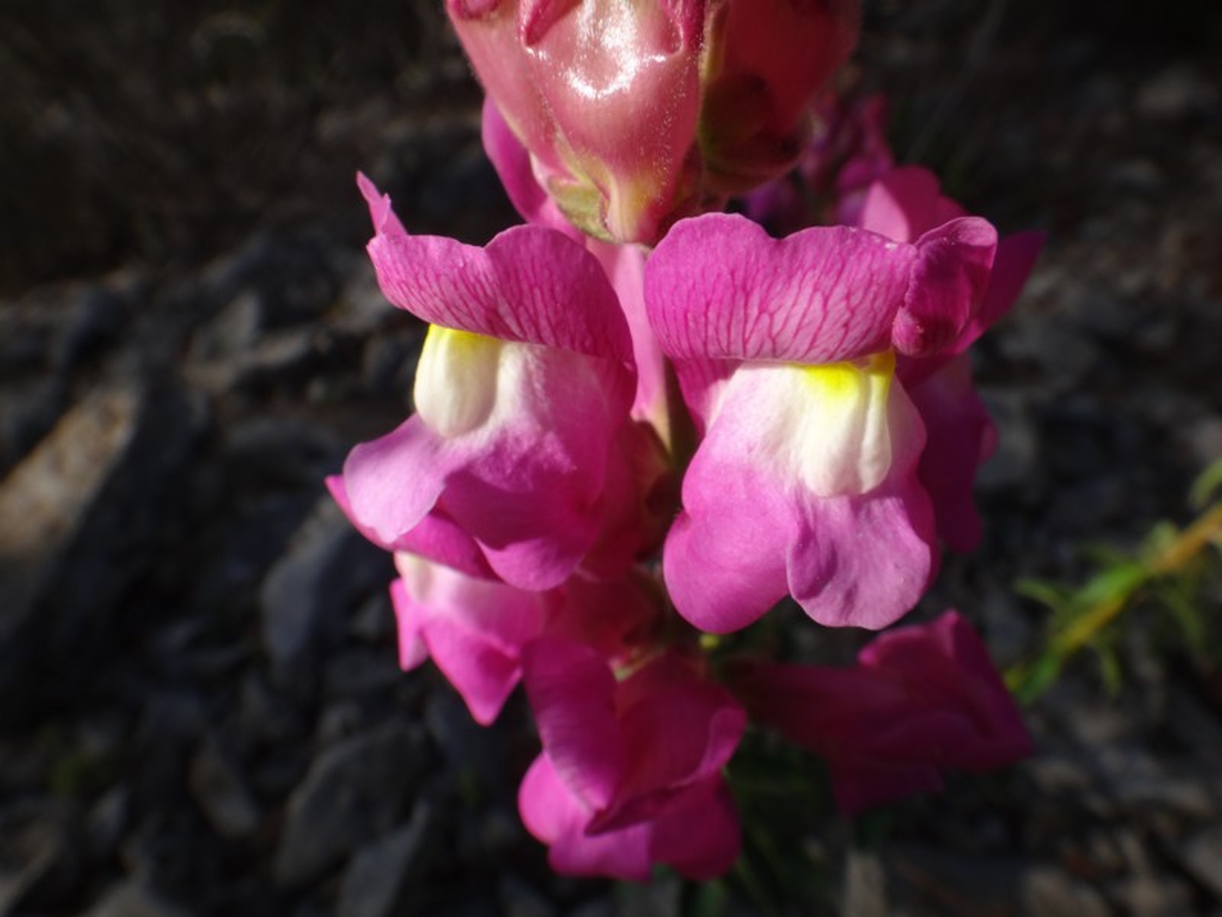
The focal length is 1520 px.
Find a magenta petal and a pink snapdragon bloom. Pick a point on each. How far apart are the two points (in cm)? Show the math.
Magenta petal: pixel (773, 291), depth ≈ 11.1 cm
Pink snapdragon bloom: pixel (805, 413), depth ≈ 12.0 cm
Offset in the image plane ≈ 0.9 cm
Depth offset = 12.0 - 11.1 = 0.9 cm
Straight-line distance = √(offset in the image plane² + depth offset²) = √(0.9² + 0.9²) = 1.3 cm
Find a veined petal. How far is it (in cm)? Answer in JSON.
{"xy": [503, 288], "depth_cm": 11.6}
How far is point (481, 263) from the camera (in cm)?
11.3
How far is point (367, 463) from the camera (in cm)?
12.9
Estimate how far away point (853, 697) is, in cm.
15.3
